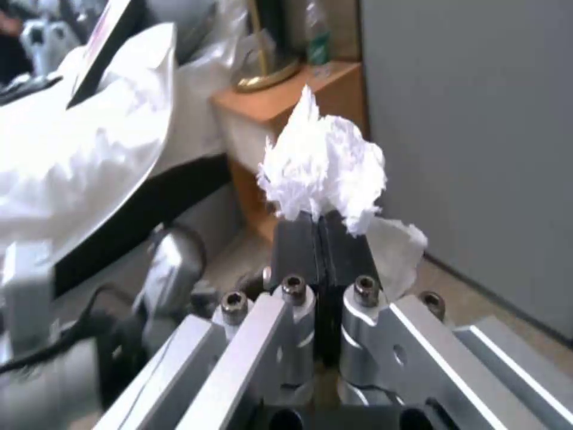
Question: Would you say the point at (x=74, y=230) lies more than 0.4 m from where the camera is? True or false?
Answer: True

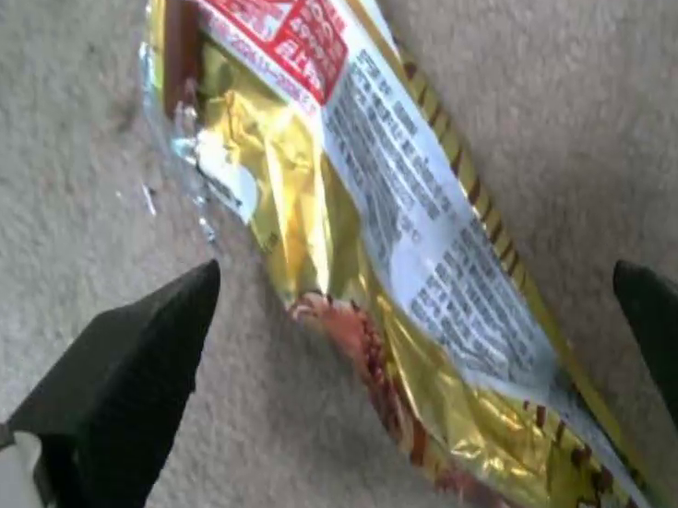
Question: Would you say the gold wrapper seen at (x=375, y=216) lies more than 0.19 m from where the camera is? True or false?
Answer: False

